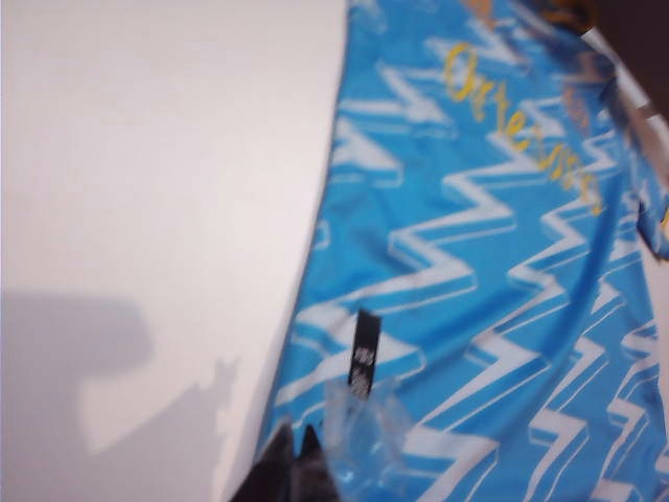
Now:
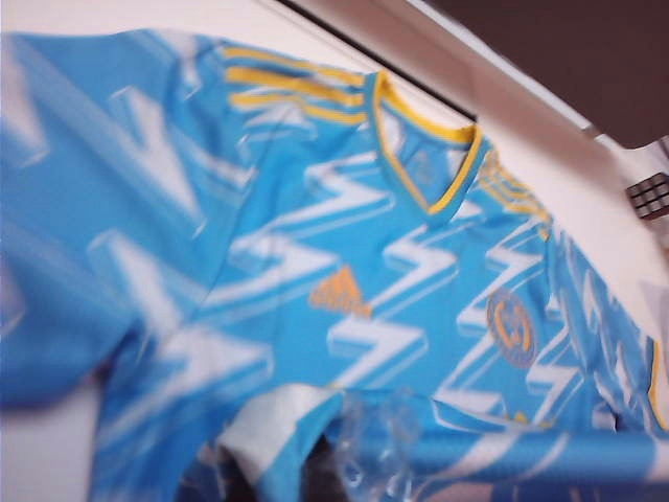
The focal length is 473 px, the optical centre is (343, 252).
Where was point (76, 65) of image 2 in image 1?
out of view
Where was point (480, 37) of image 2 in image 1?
out of view
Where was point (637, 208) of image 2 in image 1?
out of view
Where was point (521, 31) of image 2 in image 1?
out of view
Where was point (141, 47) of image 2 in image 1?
out of view
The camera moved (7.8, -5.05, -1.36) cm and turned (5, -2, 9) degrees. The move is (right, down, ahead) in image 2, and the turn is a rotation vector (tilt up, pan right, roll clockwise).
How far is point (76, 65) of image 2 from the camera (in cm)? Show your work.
Match in image 1: out of view, so can't triangulate
Depth: about 28.5 cm
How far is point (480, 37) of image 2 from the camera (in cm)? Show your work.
Match in image 1: out of view, so can't triangulate
Depth: about 60.9 cm
